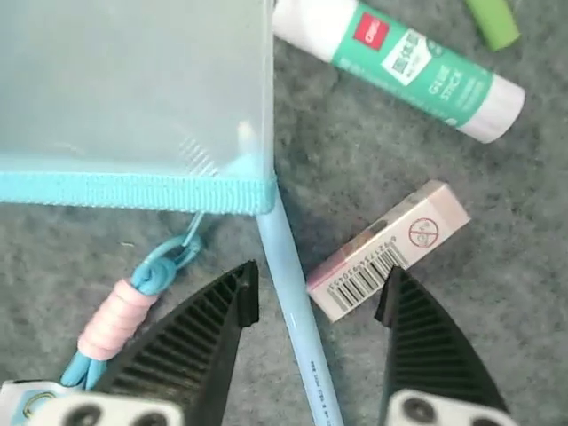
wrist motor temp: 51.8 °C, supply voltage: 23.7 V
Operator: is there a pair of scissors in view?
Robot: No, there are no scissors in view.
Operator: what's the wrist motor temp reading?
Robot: The wrist motor temp is 51.8 °C.
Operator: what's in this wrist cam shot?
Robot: Two black gripper fingers over a gray surface with a glue stick, a small barcoded box, a light blue pen-like stick, a translucent blue-trimmed pouch, a blue cord with a pink piece, and part of a green object.
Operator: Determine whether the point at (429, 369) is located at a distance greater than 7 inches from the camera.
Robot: No
